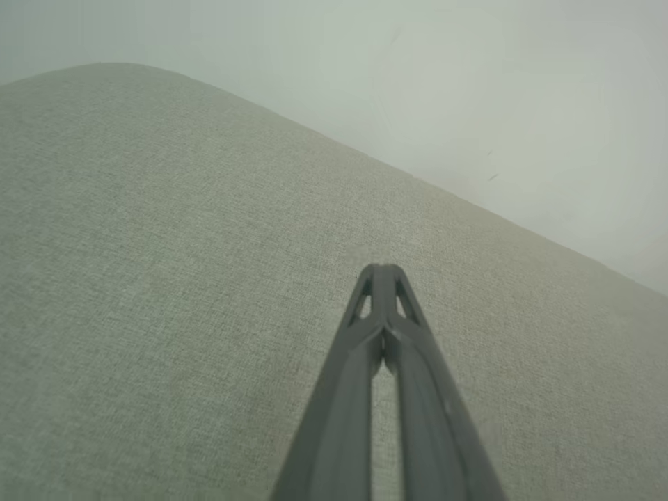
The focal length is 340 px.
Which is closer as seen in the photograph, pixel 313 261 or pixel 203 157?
pixel 313 261

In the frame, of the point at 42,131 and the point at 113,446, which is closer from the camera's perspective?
the point at 113,446

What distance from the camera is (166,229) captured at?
0.22 metres

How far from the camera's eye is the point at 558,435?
7.94 inches

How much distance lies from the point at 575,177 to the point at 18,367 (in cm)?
72.2

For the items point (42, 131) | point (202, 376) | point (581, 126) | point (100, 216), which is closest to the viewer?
point (202, 376)

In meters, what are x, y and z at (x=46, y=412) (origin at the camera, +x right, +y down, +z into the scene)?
(-0.111, 0.063, 0.138)

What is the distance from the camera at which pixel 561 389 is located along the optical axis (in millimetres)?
229

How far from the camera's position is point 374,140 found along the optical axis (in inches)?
23.16

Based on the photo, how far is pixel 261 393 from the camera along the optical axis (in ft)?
0.55

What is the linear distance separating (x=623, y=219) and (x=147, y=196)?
0.77 metres

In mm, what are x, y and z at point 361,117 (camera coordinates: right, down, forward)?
(48, -227, 570)

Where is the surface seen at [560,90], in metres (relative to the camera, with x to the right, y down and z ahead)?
(0.359, -0.254, 0.489)

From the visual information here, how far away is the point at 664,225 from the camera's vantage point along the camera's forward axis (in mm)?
578

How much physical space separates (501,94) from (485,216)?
240 mm

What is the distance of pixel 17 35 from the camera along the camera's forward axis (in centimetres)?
58.6

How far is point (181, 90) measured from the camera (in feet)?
1.28

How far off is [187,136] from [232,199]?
98 millimetres

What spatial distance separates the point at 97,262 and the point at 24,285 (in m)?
0.03

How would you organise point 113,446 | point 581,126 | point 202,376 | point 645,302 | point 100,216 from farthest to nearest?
1. point 581,126
2. point 645,302
3. point 100,216
4. point 202,376
5. point 113,446

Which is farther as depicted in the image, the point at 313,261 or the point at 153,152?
the point at 153,152

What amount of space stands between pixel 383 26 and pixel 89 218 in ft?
1.56

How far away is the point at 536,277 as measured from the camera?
0.33 meters
